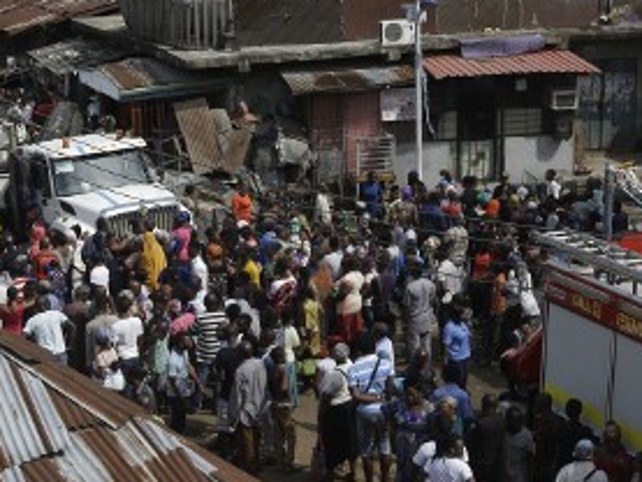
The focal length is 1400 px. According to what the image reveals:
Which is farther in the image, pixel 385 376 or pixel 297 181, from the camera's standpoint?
pixel 297 181

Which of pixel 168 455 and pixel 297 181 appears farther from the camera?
pixel 297 181

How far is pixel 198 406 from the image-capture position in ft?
53.9

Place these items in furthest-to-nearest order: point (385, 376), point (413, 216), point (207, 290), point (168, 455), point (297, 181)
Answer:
point (297, 181)
point (413, 216)
point (207, 290)
point (385, 376)
point (168, 455)

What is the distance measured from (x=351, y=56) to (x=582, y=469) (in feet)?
55.0

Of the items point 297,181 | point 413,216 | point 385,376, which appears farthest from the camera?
point 297,181

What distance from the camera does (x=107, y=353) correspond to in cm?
1529

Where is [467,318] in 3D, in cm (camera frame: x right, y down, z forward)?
(174, 93, 1666)

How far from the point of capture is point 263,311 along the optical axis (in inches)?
636

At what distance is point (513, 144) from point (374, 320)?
12.3 m

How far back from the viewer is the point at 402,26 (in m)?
27.7

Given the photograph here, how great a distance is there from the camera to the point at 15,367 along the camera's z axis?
339 inches

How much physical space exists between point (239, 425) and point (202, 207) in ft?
28.0

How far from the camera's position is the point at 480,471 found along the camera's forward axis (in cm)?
1365

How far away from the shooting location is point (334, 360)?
1468 cm

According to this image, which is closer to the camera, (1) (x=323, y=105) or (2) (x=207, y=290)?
(2) (x=207, y=290)

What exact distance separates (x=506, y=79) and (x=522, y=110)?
78 centimetres

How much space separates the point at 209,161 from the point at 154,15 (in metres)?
4.49

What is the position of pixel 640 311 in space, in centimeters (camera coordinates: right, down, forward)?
(296, 65, 1288)

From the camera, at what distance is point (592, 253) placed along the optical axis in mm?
13510

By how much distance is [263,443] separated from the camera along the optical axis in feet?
51.8

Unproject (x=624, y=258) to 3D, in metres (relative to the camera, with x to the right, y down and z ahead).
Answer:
(2.96, 0.17, 13.59)

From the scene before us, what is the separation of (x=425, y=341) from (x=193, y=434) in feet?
9.76
